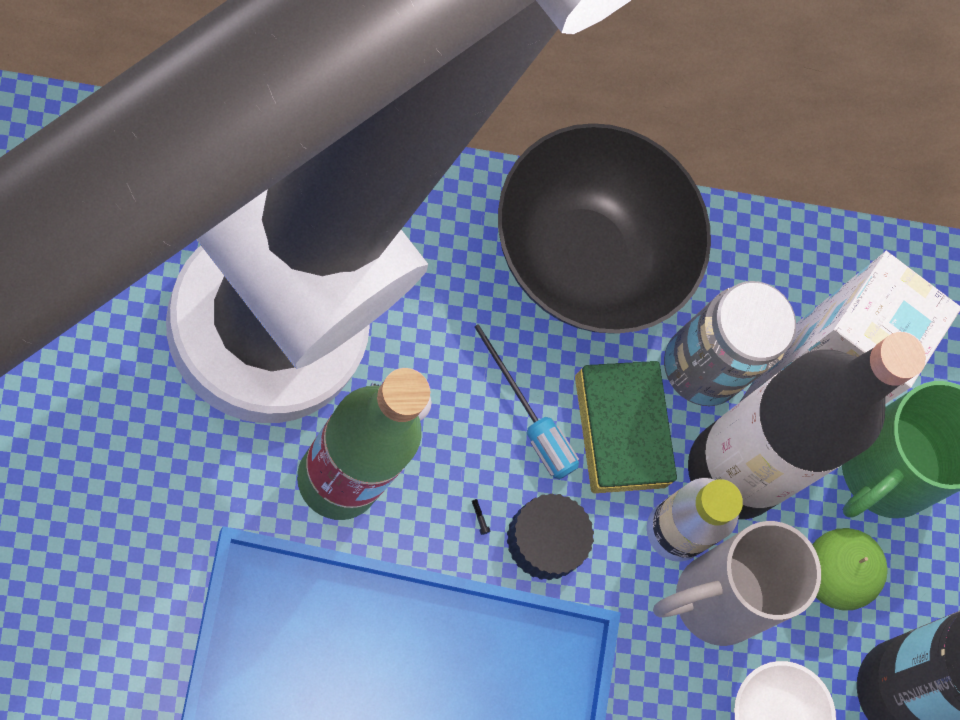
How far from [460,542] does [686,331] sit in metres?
0.225

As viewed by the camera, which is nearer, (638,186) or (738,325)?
(738,325)

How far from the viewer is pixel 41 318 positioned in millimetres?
1013

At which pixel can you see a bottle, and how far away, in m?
[694,518], 1.571 m

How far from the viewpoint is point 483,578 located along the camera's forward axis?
160.6 cm

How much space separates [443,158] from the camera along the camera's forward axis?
1263mm

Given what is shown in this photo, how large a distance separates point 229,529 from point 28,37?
619mm

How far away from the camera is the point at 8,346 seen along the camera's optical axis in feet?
3.323

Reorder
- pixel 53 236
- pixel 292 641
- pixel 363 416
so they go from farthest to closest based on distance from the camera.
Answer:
pixel 292 641 > pixel 363 416 > pixel 53 236

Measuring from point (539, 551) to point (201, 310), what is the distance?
0.292m

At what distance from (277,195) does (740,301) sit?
1.242 feet

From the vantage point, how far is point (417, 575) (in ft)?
5.178

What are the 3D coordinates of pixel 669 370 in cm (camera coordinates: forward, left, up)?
(167.1, -14.0, -0.8)

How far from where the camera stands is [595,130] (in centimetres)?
166.9

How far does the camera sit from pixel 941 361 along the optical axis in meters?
1.744

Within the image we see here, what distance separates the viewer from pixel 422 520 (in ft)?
5.275

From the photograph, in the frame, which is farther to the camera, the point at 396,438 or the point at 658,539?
the point at 658,539

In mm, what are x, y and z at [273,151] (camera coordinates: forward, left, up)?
(1026, 94, 95)

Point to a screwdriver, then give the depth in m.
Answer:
(541, 429), 1.626 m
